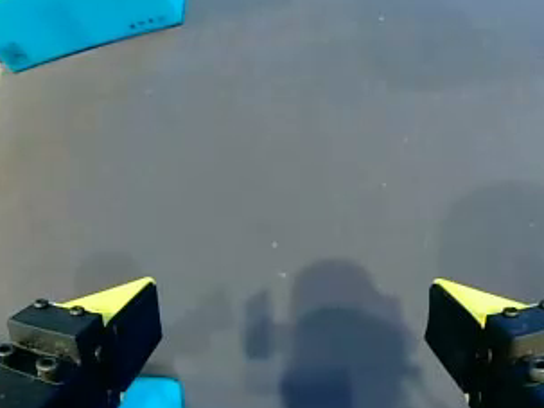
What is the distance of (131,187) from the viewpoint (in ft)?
1.223

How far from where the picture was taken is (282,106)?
14.80 inches

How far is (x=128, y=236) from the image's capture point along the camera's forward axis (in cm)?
35.6

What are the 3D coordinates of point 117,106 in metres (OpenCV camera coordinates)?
(-0.183, -0.108, 0.411)

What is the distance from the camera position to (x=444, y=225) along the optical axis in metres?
0.313

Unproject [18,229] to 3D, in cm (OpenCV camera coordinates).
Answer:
(-30.0, 4.2, 38.0)

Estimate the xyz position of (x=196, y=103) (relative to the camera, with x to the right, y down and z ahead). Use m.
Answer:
(-0.082, -0.106, 0.394)

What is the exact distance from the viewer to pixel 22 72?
1.546ft

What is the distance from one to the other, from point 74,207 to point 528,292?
0.458 metres

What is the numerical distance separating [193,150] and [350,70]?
185 mm

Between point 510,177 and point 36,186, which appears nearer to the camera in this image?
point 510,177

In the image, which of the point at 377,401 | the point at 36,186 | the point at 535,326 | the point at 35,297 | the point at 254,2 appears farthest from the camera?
the point at 254,2

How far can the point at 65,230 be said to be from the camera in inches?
14.53

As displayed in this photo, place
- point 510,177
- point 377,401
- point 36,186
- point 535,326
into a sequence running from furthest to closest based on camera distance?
point 36,186 > point 510,177 > point 377,401 > point 535,326

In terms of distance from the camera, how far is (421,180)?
329mm

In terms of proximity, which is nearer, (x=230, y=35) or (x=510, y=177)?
(x=510, y=177)

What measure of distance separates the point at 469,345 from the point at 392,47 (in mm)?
370

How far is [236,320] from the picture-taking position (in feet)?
1.037

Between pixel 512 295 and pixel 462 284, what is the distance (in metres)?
0.051

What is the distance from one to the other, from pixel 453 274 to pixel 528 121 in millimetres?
186

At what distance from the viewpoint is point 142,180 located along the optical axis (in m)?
0.373

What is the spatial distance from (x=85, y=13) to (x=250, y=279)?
14.78 inches

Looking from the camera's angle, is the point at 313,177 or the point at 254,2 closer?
the point at 313,177
